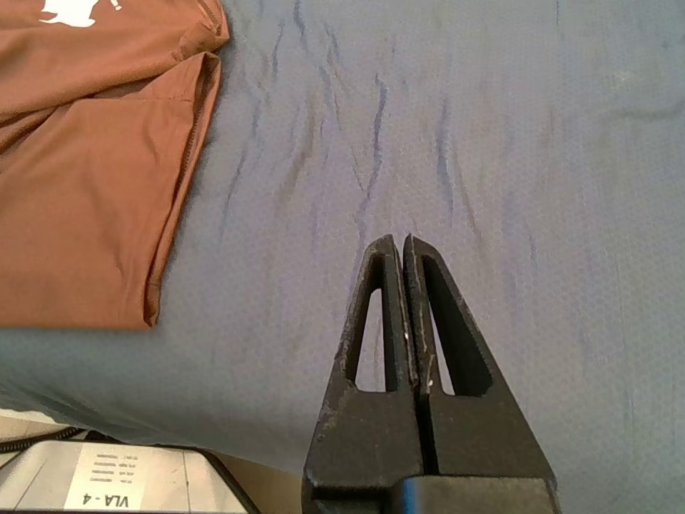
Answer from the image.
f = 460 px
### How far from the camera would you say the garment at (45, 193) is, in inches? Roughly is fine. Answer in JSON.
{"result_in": 16}

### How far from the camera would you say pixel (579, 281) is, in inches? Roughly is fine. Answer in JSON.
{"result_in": 13}

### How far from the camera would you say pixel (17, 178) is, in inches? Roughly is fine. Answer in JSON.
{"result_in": 16}

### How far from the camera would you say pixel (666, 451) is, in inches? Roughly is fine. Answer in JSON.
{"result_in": 11}

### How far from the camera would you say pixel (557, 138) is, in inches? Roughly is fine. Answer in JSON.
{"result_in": 16}

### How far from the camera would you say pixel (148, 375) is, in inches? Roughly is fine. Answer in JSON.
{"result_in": 14}

